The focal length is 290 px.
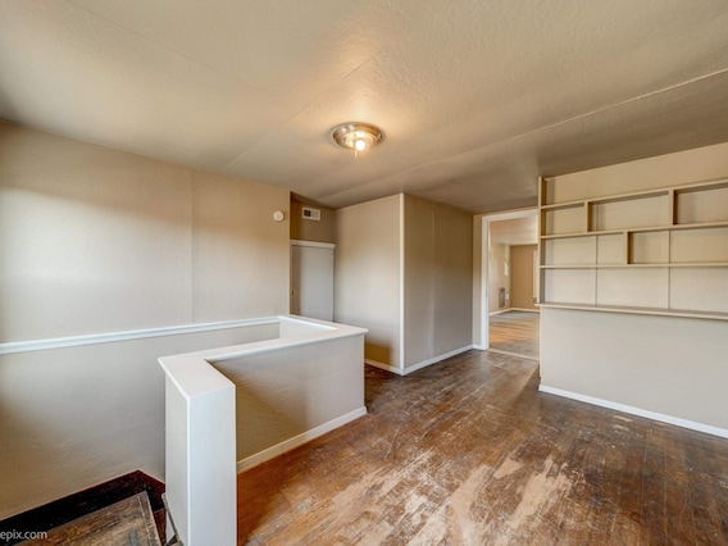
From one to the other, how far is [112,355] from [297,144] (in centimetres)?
239

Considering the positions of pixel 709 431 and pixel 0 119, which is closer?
pixel 0 119

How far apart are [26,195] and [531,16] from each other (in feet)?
10.8

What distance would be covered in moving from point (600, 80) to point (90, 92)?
9.54 feet

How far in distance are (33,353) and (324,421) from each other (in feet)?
7.40

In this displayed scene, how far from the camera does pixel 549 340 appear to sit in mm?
3326

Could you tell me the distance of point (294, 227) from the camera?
4240 mm

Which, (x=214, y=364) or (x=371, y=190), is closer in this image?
(x=214, y=364)

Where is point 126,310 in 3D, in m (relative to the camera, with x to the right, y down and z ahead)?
(-2.12, 0.33, 2.42)

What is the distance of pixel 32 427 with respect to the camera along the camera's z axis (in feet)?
6.42

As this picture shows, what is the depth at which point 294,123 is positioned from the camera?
2.03m

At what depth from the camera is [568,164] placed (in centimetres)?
290

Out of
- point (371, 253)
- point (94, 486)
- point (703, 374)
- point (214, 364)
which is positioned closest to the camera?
point (214, 364)

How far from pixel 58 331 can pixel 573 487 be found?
380 cm

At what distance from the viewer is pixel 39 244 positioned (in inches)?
79.3

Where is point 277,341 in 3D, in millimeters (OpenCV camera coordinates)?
(-687, 534, 2192)

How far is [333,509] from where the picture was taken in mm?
1631

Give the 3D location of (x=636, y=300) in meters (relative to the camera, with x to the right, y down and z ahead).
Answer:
(2.64, 0.27, 2.94)

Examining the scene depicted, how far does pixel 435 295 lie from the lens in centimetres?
442

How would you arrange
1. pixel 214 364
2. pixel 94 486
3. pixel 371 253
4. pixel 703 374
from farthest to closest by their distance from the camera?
pixel 371 253, pixel 703 374, pixel 94 486, pixel 214 364

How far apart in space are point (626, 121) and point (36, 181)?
4.27 metres

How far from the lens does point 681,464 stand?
2134 mm

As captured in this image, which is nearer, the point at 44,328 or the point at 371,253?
the point at 44,328
